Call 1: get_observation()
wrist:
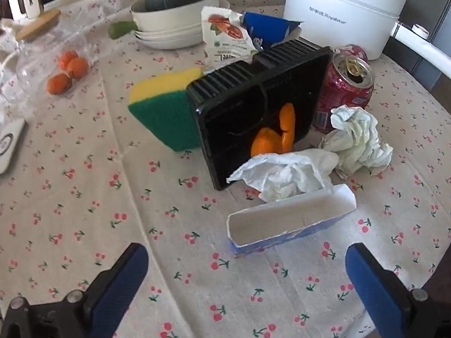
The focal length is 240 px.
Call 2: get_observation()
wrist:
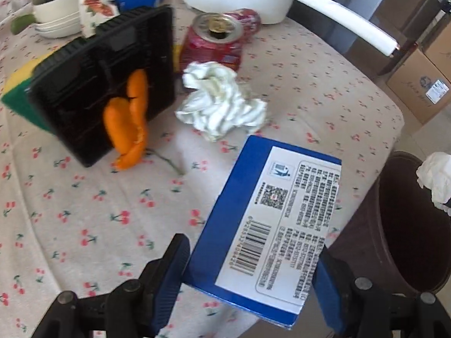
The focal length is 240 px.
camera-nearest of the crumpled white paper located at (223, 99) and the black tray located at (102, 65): the black tray
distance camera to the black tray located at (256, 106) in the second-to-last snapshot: 6.6 in
